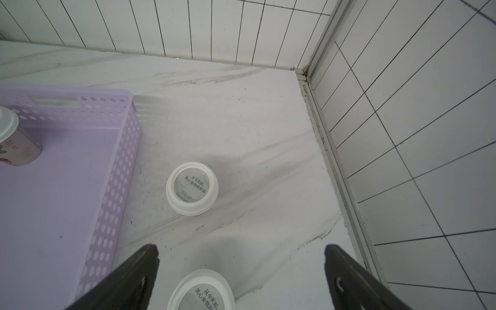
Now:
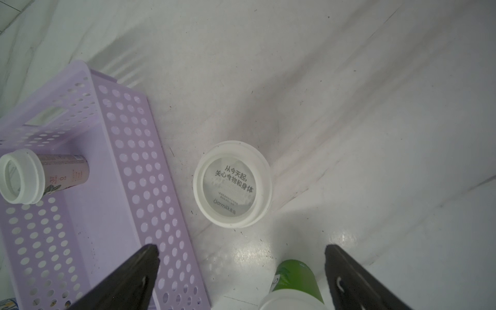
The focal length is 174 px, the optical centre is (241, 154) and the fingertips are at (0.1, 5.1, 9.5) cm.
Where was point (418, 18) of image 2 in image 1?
[292, 157]
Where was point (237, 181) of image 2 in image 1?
[196, 185]
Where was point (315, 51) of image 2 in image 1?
[250, 152]
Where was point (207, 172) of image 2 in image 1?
[180, 174]
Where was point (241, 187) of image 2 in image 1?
[198, 189]
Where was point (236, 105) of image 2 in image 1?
[202, 159]
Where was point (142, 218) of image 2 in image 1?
[104, 204]
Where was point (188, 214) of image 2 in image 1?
[127, 224]
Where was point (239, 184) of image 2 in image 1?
[197, 187]
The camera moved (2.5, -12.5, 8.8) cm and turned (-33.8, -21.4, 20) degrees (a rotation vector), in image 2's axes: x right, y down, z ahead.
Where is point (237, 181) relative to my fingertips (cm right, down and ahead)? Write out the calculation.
Same point in image 1: (196, 185)
Lens distortion: small
Without the rotation = (196, 185) rotated by (33.8, 21.4, -20) degrees = (257, 82)
Shift in y = 82 − 181 = -99 px
Pixels from centre = 82 − 154 = -72 px
Depth = (focal length × move down − pixels from centre × move ahead) / shift = (174 × (-12.5) − (-72) × 8.8) / (-99) = (-2175 − (-633.6)) / (-99) = -1541.4 / (-99) = 15.6 cm
Right of the camera ≈ -0.4 cm
Down from the camera ≈ 2.2 cm
From the fingertips = (right, down, depth) − fingertips = (-0.4, 2.2, 15.6) − (0.1, 5.1, 9.5) = (-0.5, -2.9, 6.1) cm
Between the fingers? no
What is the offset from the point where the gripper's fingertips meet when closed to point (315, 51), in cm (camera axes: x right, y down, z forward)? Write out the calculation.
Same point in image 1: (250, 152)
Lens distortion: small, but non-square pixels can throw off triangulation
Estimated depth ≈ 18.6 cm
Right of the camera ≈ 8.0 cm
Down from the camera ≈ -10.4 cm
From the fingertips = (right, down, depth) − fingertips = (8.0, -10.4, 18.6) − (0.1, 5.1, 9.5) = (7.9, -15.5, 9.1) cm
Between the fingers? no
